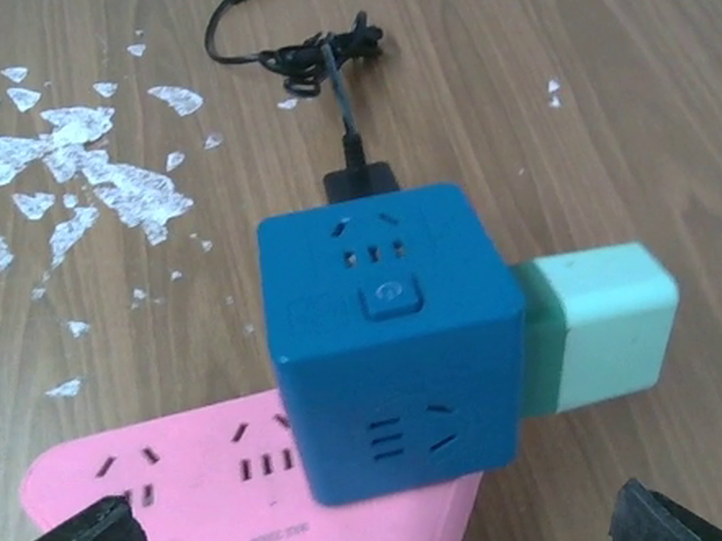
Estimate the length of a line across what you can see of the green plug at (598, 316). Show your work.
True size ≈ 4.2 cm
Edges: (595, 249), (603, 399)
Apparent size = √((603 - 595)² + (399 - 249)²) = 150 px
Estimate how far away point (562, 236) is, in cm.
26.6
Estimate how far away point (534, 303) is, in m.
0.162
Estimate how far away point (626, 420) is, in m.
0.233
